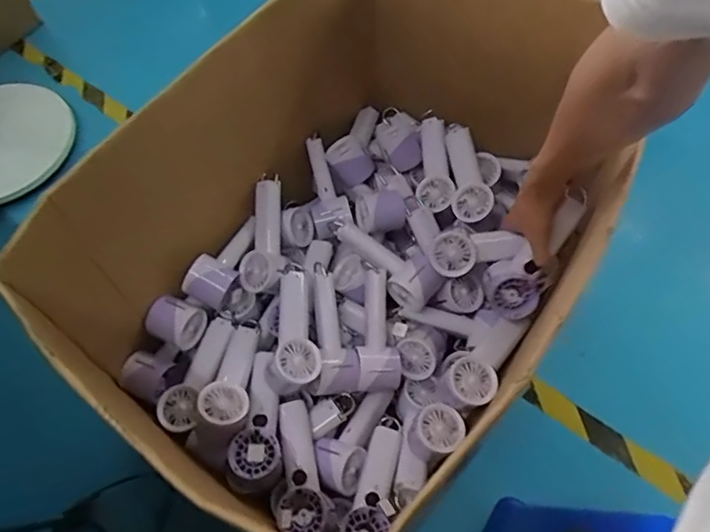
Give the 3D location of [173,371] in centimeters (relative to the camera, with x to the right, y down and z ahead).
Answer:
(-26.0, 15.1, 76.5)

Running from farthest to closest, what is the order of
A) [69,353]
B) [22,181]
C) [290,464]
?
[22,181] > [290,464] > [69,353]

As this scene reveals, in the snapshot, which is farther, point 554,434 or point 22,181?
point 22,181

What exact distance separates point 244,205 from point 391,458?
0.475m

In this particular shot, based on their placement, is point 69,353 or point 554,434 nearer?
point 69,353

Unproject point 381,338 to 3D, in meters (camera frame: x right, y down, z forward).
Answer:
(0.038, 0.104, 0.775)

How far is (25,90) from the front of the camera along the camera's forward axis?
1.154 meters

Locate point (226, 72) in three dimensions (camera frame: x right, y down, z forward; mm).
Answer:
(-158, -237, 656)

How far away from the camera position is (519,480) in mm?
796

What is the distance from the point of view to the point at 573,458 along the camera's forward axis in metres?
0.805

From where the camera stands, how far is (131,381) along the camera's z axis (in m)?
0.746

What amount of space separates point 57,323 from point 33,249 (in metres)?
0.103

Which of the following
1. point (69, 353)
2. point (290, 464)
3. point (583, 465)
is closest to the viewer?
point (69, 353)

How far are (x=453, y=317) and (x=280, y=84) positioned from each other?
41.9cm

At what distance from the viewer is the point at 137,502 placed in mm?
782

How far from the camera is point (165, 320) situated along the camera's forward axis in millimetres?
766

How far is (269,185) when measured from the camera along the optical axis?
831 millimetres

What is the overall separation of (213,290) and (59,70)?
907mm

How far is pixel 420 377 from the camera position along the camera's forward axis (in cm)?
77.8

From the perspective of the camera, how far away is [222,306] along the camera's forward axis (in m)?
0.801

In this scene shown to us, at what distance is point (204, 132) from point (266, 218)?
16.8cm

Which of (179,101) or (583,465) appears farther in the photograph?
(583,465)

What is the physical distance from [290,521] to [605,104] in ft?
1.890
